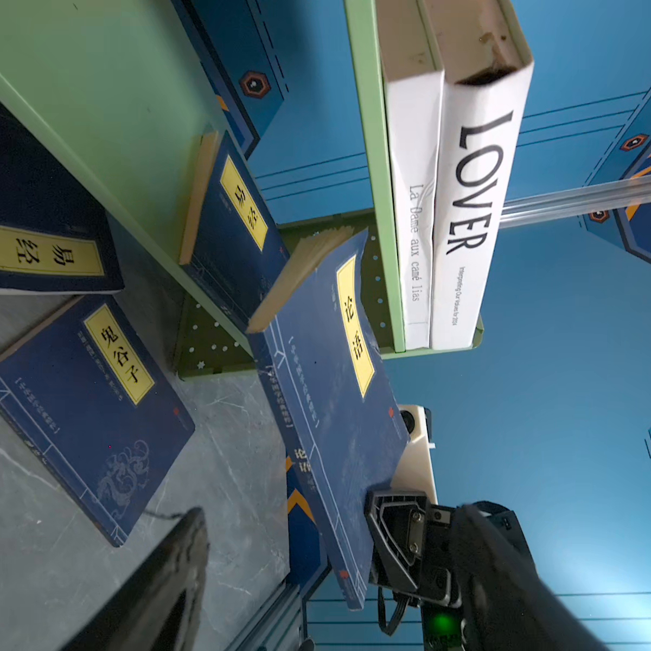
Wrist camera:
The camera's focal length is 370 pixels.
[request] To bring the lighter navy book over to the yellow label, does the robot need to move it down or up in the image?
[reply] up
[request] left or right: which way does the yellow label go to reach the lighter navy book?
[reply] left
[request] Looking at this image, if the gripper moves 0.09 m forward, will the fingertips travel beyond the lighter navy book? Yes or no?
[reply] No
